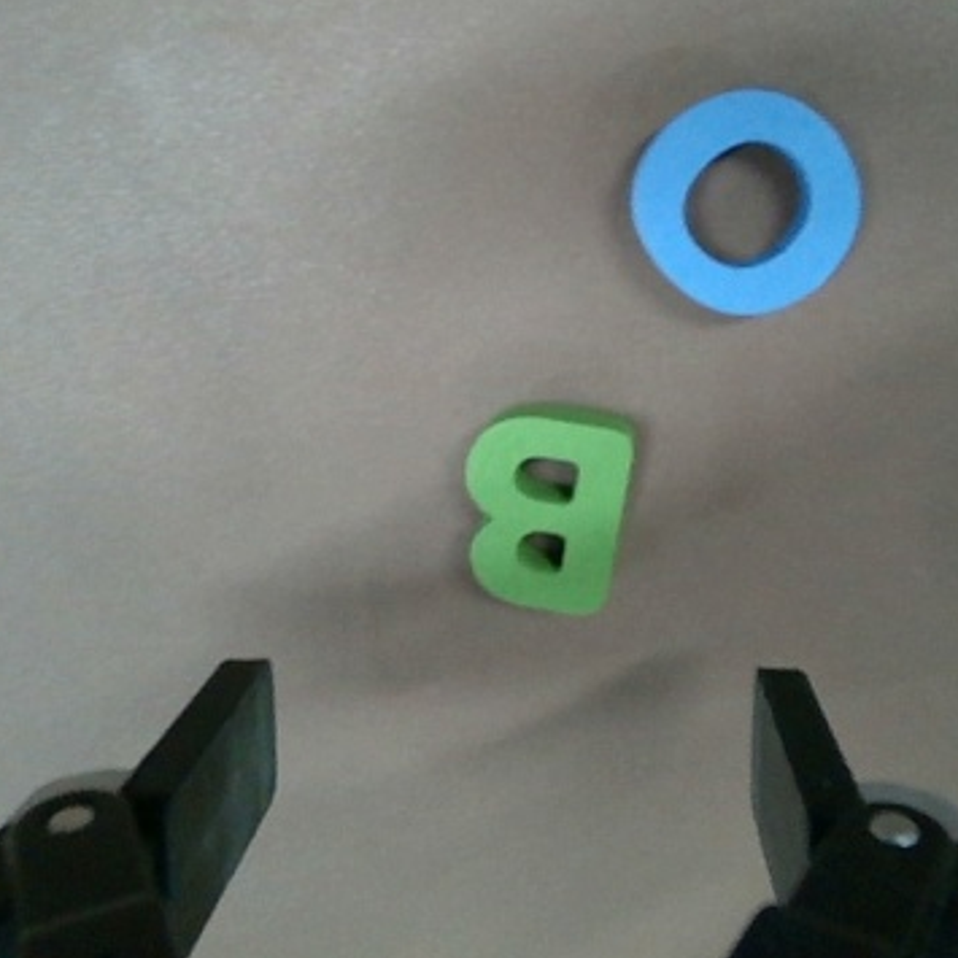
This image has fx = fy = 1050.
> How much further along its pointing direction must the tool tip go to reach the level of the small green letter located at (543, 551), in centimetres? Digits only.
0.9
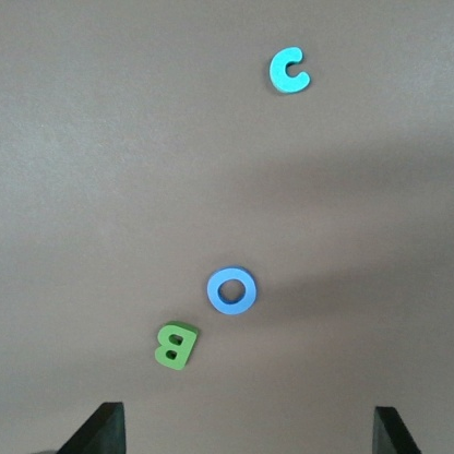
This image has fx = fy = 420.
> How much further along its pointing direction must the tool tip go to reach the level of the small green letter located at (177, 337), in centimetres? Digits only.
13.4
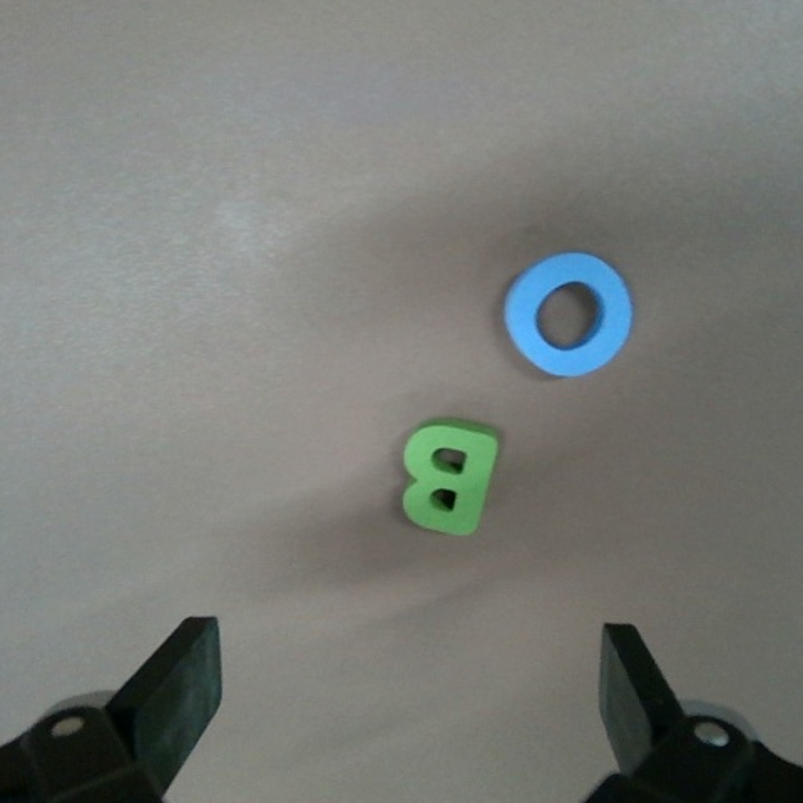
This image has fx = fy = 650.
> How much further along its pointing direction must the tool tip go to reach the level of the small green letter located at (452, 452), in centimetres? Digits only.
2.7
